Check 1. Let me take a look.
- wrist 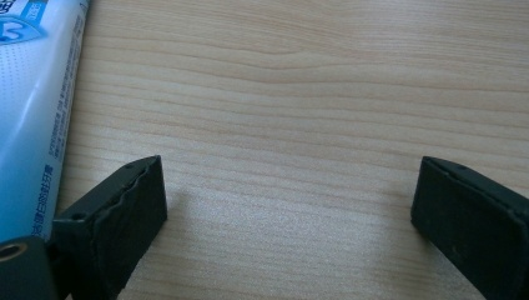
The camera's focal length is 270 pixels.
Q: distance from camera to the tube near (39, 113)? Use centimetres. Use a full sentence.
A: In this image, the depth of the tube near (39, 113) is roughly 9.5 cm.
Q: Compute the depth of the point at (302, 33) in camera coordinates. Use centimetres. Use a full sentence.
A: In this image, the depth of the point at (302, 33) is roughly 14.4 cm.
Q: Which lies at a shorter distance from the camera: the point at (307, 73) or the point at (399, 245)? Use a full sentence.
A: Looking at the point at (307, 73) and the point at (399, 245), what sits nearer the lens is the point at (399, 245).
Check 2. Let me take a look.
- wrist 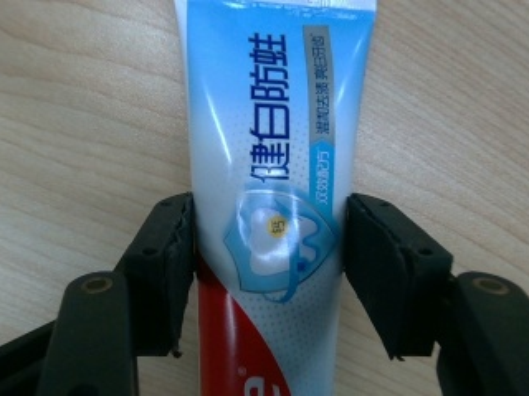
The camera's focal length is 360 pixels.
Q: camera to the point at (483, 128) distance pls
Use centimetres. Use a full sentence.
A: The range from the camera to the point at (483, 128) is 12.3 cm.
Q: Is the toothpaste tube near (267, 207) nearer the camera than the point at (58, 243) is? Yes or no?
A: yes
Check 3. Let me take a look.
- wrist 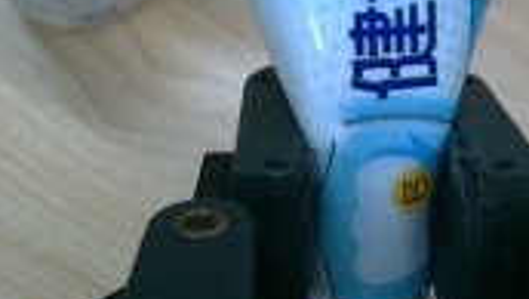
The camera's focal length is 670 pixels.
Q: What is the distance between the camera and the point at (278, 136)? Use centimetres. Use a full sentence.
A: The camera sees the point at (278, 136) at a depth of 8.3 cm.
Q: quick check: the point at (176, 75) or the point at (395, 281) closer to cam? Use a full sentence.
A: Between the point at (176, 75) and the point at (395, 281), the one that comes first in depth is the point at (395, 281).
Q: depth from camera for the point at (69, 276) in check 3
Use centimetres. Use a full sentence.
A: Looking through the camera, the point at (69, 276) in check 3 is about 23.8 cm away.
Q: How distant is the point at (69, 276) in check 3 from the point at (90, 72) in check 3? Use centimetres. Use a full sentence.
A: The real-world distance between the point at (90, 72) in check 3 and the point at (69, 276) in check 3 is approximately 7.3 cm.
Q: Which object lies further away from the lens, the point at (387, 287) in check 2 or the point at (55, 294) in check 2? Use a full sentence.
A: Looking at the point at (387, 287) in check 2 and the point at (55, 294) in check 2, the one further back is the point at (55, 294) in check 2.
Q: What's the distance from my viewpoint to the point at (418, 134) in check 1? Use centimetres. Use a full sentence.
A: Seen from the camera, the point at (418, 134) in check 1 lies at a depth of 11.6 cm.
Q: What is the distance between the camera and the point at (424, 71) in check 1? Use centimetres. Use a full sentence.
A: Along the camera's viewing axis, the point at (424, 71) in check 1 is 13.2 cm out.
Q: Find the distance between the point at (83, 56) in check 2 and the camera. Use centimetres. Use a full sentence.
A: The distance from the camera to the point at (83, 56) in check 2 is 10.6 cm.
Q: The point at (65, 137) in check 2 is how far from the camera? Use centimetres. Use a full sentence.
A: Seen from the camera, the point at (65, 137) in check 2 lies at a depth of 10.8 cm.
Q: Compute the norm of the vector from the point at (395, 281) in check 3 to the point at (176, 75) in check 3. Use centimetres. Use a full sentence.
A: The real-world distance between the point at (395, 281) in check 3 and the point at (176, 75) in check 3 is approximately 17.3 cm.
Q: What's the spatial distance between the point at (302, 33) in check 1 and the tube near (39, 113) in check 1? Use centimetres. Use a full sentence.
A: distance from the point at (302, 33) in check 1 to the tube near (39, 113) in check 1 is roughly 12.1 cm
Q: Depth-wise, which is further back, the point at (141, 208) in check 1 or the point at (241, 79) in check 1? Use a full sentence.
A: Measured from the camera, the farther of the point at (141, 208) in check 1 and the point at (241, 79) in check 1 is the point at (241, 79) in check 1.
